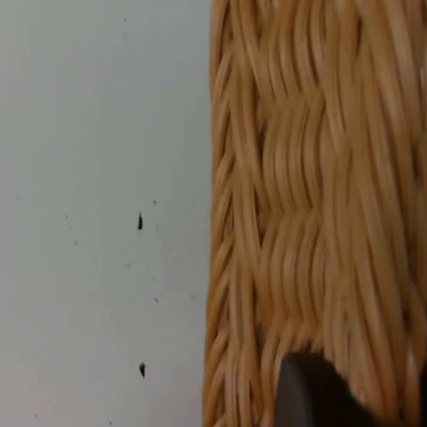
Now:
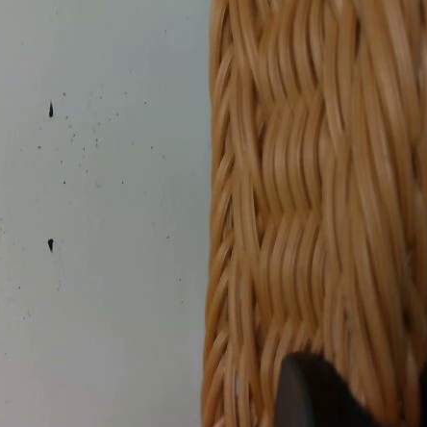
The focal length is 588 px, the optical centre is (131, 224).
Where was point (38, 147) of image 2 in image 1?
[128, 261]
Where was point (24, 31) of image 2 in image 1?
[108, 129]
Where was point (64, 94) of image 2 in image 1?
[155, 196]
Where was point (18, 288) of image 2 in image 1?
out of view
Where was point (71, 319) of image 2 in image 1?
out of view
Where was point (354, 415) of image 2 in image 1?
on the gripper
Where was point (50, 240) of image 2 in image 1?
[145, 370]
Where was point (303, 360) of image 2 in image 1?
on the gripper
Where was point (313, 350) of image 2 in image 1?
on the gripper
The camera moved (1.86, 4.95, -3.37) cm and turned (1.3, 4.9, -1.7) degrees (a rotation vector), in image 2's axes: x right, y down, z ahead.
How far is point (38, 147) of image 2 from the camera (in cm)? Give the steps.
Same point in image 1: (128, 261)
Lens distortion: small
Corrected for the turn = (128, 261) rotated by (-1.3, -4.9, 1.7) degrees = (76, 274)
Shift in y = 274 - 147 = 127 px
Pixels from centre = 274 - 224 = 50 px
Depth = (focal length · move down - pixels from centre · move ahead) / shift = (588 · 4.95 - 50 · (-3.37)) / 127 = (2910.6 - (-168.5)) / 127 = 3079.1 / 127 = 24.2 cm
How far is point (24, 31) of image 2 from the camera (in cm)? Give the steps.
Same point in image 1: (108, 129)
Lens distortion: small
Corrected for the turn = (108, 129) rotated by (-1.3, -4.9, 1.7) degrees = (60, 141)
Shift in y = 141 - 31 = 110 px
Pixels from centre = 141 - 224 = -83 px
Depth = (focal length · move down - pixels from centre · move ahead) / shift = (588 · 4.95 - (-83) · (-3.37)) / 110 = (2910.6 - 279.71) / 110 = 2630.89 / 110 = 23.9 cm
